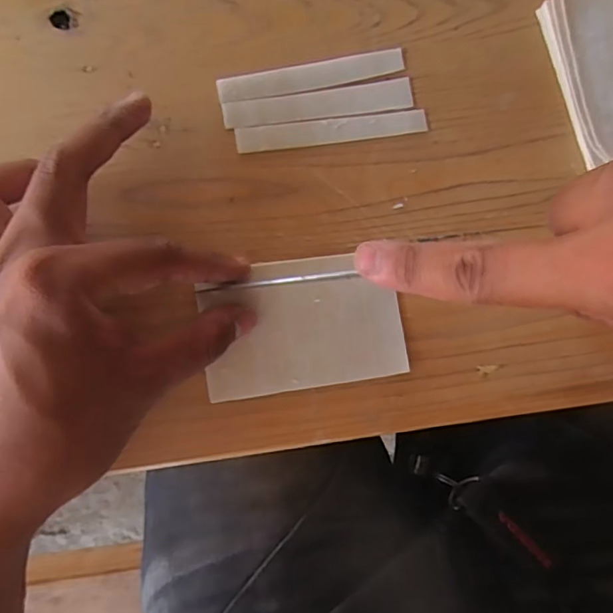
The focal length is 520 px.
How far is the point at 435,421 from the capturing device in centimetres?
26.4

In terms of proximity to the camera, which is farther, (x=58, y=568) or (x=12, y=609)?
(x=58, y=568)

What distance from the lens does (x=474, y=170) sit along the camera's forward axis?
0.271m

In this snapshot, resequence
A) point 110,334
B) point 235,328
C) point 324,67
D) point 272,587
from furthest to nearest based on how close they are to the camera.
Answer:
point 272,587, point 324,67, point 235,328, point 110,334

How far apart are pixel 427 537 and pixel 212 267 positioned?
0.238m

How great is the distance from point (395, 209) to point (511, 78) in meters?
0.098

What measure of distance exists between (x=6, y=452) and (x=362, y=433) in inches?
6.05

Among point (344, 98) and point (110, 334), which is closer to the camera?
point (110, 334)

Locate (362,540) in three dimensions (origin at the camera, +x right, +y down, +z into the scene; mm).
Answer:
(37, 156, 344)

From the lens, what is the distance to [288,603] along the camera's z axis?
32.4 cm

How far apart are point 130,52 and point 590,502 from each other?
15.73 inches

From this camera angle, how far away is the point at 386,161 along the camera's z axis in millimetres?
268

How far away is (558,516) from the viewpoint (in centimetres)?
35.2

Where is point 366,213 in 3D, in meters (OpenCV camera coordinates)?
(0.031, -0.048, 0.266)

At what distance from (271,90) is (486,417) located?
202 mm

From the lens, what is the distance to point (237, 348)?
255mm

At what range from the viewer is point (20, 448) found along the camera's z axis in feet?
0.600

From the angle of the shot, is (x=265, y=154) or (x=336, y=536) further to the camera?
(x=336, y=536)

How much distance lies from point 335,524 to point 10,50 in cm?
33.4

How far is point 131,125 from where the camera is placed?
231 millimetres

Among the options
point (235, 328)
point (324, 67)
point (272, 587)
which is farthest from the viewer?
point (272, 587)

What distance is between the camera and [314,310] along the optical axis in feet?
0.846

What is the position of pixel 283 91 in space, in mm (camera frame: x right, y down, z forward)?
(-12, -111, 267)
